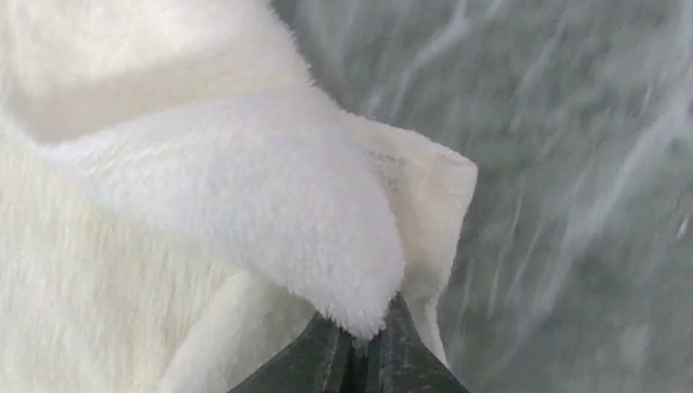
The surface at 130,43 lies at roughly 14.2 centimetres from the camera.
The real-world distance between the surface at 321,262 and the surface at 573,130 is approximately 6.8 centimetres.
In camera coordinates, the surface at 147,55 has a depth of 14.1 centimetres.
